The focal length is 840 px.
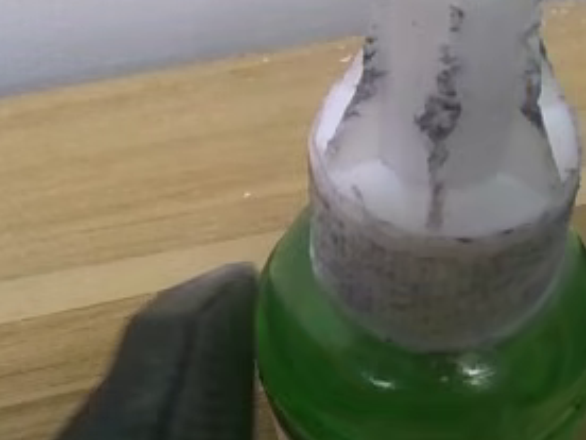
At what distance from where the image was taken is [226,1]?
0.182 m

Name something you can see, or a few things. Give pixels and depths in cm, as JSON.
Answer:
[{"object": "small green liquid bottle", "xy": [436, 402], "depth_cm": 8.1}]

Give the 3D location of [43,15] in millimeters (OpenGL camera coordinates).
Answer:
(-51, 42, -176)

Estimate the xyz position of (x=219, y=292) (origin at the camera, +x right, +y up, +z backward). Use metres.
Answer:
(-0.008, -0.008, -0.091)

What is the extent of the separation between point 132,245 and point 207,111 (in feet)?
0.113

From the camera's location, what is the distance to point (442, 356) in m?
0.080

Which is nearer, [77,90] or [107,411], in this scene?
[107,411]

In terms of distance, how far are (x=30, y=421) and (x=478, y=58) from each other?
83 mm

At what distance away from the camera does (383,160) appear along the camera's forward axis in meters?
0.071

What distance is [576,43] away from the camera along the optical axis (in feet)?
0.544

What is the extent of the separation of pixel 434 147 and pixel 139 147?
9.3 centimetres

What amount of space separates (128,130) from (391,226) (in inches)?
3.71

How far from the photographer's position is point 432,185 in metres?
0.069

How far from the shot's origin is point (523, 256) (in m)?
0.073

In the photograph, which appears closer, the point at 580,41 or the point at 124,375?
the point at 124,375

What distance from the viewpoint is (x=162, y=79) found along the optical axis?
0.166 m

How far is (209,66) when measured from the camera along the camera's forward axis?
0.551 feet
